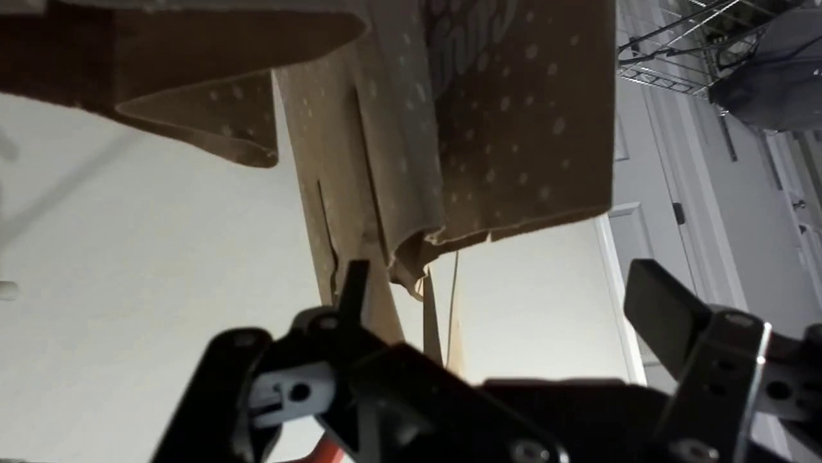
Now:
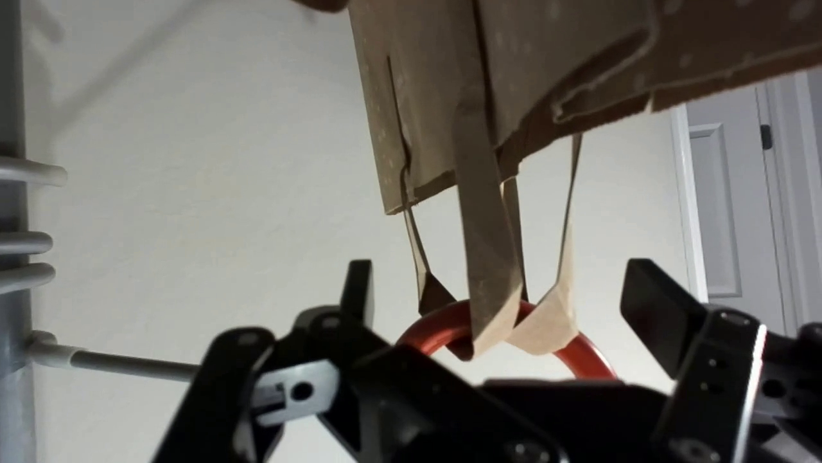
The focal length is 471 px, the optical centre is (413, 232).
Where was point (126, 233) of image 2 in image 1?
[68, 338]
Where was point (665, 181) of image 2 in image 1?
[591, 258]
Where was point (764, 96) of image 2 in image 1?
[672, 179]
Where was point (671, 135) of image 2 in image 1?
hidden
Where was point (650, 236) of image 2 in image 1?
[582, 310]
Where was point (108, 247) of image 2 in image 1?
[49, 353]
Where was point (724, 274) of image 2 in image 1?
hidden
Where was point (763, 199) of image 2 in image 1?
[684, 268]
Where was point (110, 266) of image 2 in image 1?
[49, 373]
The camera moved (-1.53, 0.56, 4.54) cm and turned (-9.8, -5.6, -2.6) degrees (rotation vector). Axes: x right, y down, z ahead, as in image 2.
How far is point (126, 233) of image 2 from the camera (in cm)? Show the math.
Match in image 1: (68, 338)
Lens distortion: small
Without the rotation = (68, 338) rotated by (9.8, 5.6, 2.6) degrees = (138, 238)
Disparity in x = 138 - 126 = 12 px
Pixels from centre = 138 - 413 = -275 px
Depth = (focal length * move right - pixels from centre * move ahead) / disparity = (471 * (-1.53) - (-275) * 4.54) / 12 = (-720.63 - (-1248.5)) / 12 = 527.87 / 12 = 44.0 cm
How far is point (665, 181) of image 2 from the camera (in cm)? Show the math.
Match in image 1: (591, 258)
Lens distortion: small
Without the rotation = (591, 258) rotated by (9.8, 5.6, 2.6) degrees = (647, 186)
Disparity in x = 647 - 665 = -18 px
Pixels from centre = 647 - 413 = 234 px
Depth = (focal length * move right - pixels from centre * move ahead) / disparity = (471 * (-1.53) - 234 * 4.54) / (-18) = (-720.63 - 1062.36) / (-18) = -1782.99 / (-18) = 99.1 cm
